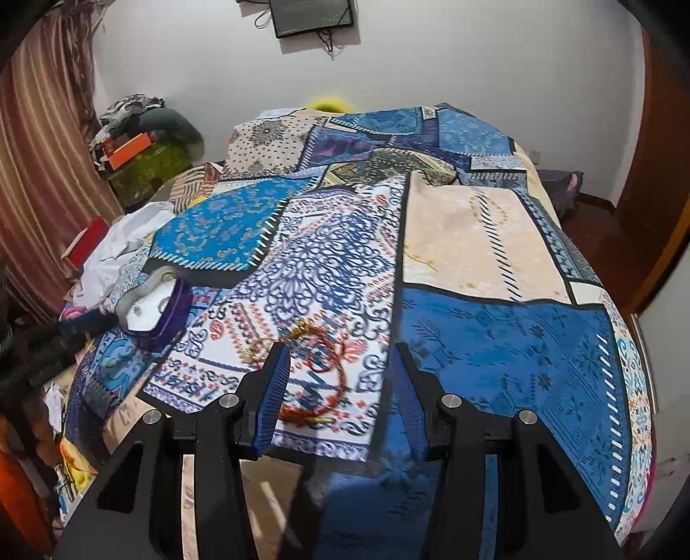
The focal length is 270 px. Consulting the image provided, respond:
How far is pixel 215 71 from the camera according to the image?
1.07 meters

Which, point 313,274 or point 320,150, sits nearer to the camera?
point 313,274

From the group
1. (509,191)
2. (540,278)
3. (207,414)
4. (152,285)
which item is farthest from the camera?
(509,191)

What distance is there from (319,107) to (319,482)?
1543mm

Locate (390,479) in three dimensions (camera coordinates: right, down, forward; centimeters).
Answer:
(2.4, 8.5, 9.2)

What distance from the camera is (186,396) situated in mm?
146

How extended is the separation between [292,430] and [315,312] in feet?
0.28

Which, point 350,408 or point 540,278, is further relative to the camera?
point 540,278

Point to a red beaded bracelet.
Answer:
(321, 375)

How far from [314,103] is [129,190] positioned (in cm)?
126.0

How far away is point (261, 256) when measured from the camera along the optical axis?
1.005 ft

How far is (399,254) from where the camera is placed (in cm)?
22.6

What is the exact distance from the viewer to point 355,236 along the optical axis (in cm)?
23.1

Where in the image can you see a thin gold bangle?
[259, 349]

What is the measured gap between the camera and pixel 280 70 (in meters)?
1.07

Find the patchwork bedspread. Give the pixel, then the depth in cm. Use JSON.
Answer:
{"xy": [496, 345], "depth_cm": 15.0}

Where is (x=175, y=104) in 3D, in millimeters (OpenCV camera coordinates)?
(-1062, -1199, 1219)

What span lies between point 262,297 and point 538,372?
0.21 metres

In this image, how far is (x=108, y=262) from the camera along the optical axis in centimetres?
61.0

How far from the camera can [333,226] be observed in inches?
9.39

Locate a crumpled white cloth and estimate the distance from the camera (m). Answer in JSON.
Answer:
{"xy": [125, 246], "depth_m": 0.637}
